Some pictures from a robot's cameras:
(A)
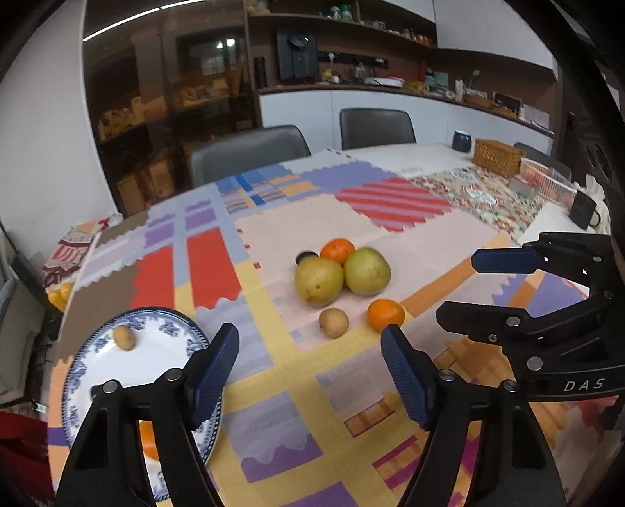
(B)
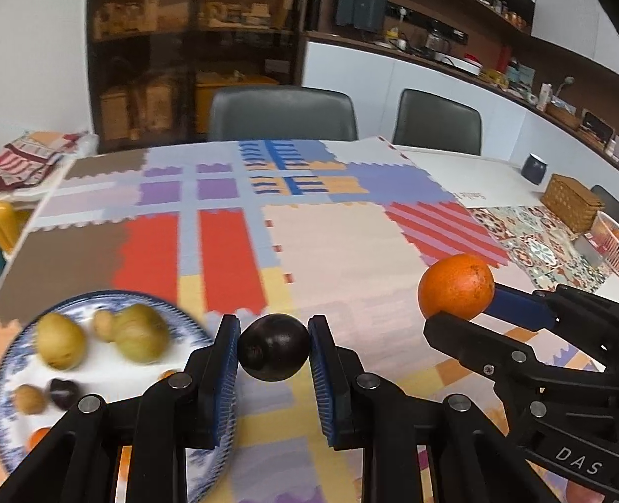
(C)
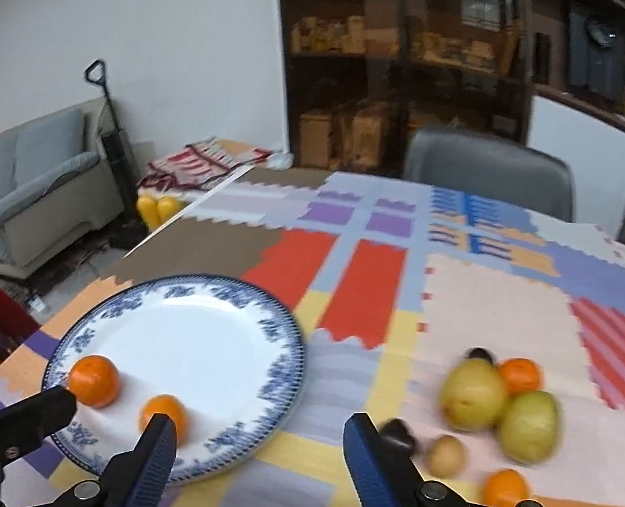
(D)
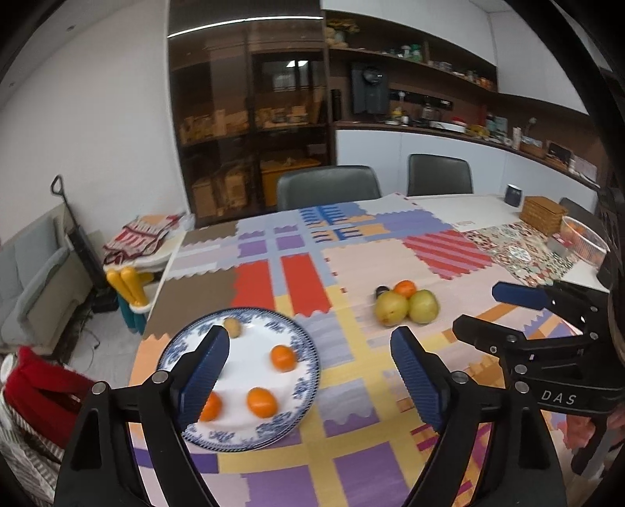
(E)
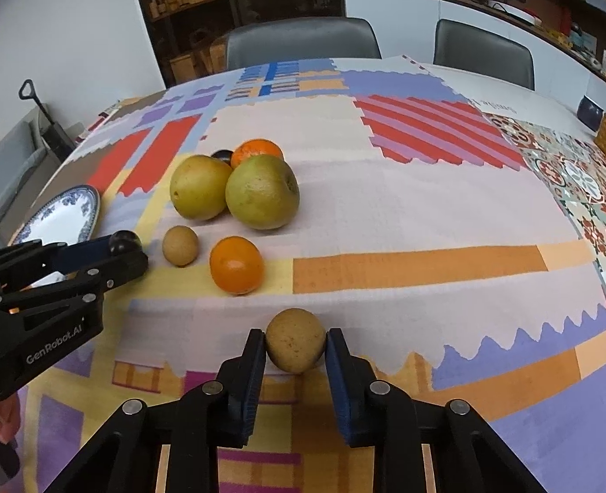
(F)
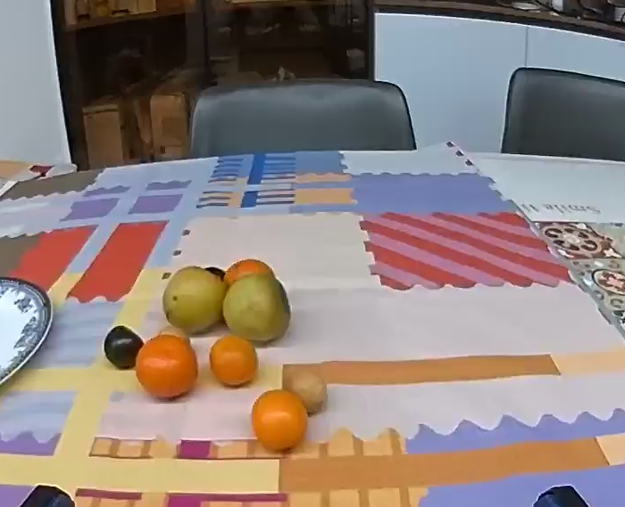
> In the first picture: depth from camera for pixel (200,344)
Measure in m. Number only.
0.199
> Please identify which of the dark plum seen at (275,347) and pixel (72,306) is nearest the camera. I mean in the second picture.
dark plum seen at (275,347)
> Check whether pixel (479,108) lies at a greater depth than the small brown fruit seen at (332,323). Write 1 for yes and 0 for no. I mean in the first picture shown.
1
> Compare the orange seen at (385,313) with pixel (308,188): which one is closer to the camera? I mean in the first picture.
orange seen at (385,313)
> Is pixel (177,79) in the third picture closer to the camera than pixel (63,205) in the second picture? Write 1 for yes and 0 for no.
0
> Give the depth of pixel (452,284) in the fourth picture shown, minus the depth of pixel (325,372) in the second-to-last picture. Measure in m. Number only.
0.266
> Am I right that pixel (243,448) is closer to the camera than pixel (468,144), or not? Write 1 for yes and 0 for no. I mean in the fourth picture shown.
1
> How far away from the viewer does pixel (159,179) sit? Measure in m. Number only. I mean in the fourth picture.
1.312
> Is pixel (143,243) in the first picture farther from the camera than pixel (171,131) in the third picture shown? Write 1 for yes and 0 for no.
0
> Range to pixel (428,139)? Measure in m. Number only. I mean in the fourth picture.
1.184
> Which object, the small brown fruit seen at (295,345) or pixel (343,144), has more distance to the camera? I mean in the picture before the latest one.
pixel (343,144)
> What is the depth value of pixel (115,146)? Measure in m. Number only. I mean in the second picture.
1.049
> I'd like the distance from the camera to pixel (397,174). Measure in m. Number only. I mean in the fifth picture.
0.215
